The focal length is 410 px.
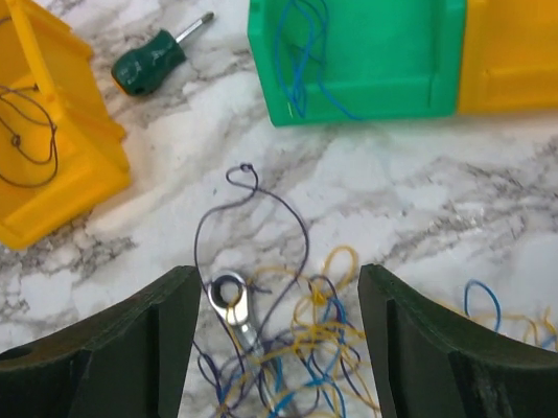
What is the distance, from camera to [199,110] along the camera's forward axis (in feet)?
1.123

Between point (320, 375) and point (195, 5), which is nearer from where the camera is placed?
point (320, 375)

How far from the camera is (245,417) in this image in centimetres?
29.4

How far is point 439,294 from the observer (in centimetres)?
26.7

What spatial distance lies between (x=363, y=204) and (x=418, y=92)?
0.083 m

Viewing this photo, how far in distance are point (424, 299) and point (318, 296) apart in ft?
0.619

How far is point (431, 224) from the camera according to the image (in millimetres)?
275

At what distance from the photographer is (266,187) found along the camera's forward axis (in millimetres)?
314

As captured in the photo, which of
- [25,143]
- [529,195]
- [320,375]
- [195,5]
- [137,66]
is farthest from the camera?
[25,143]

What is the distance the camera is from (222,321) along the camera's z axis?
309mm

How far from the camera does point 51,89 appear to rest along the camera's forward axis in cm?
28.8

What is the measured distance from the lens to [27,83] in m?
0.389

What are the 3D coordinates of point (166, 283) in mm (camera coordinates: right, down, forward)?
(-33, 22, 123)

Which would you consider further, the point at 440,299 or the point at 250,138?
the point at 250,138

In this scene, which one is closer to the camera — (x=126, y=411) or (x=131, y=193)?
(x=126, y=411)

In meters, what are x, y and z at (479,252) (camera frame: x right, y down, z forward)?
(0.132, 0.028, 0.263)

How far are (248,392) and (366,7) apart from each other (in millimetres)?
299

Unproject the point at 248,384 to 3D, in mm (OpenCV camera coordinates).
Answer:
(-23, 128, 297)

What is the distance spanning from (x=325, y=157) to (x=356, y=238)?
0.212 feet

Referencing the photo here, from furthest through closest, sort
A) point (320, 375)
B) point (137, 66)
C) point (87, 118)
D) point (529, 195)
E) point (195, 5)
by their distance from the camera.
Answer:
point (195, 5) > point (137, 66) > point (87, 118) > point (320, 375) > point (529, 195)

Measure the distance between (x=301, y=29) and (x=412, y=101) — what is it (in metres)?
0.114

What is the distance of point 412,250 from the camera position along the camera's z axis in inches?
10.87

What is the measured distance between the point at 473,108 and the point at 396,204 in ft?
0.257
